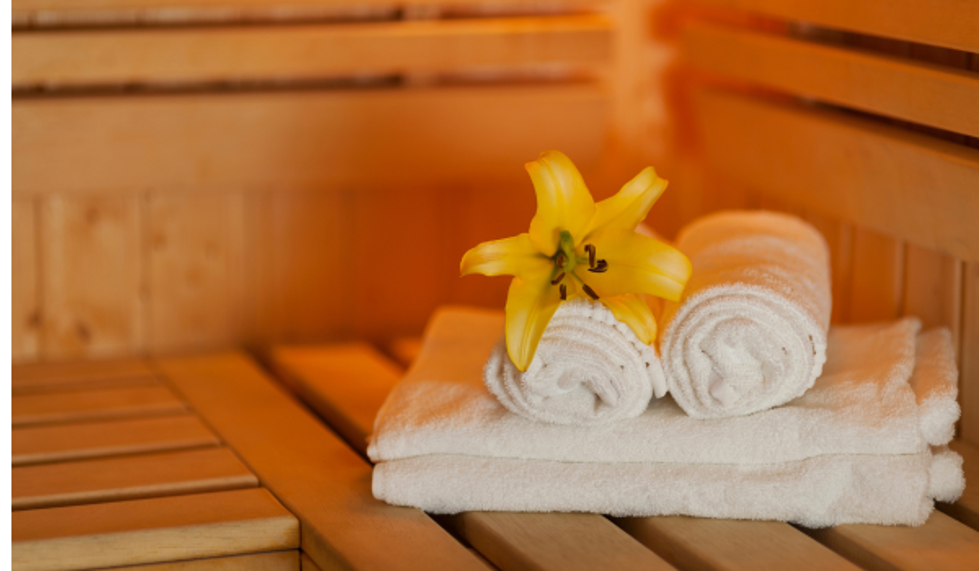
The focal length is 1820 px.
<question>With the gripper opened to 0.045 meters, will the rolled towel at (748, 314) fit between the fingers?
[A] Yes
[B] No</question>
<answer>[B] No</answer>
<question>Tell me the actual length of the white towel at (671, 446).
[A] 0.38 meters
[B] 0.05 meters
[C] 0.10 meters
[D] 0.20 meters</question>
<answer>[A] 0.38 meters</answer>
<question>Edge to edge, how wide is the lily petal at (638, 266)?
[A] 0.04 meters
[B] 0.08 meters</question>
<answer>[A] 0.04 meters</answer>
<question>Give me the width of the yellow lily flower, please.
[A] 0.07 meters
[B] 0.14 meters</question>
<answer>[B] 0.14 meters</answer>
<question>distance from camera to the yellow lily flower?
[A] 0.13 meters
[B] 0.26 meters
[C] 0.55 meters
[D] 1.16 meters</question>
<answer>[D] 1.16 meters</answer>
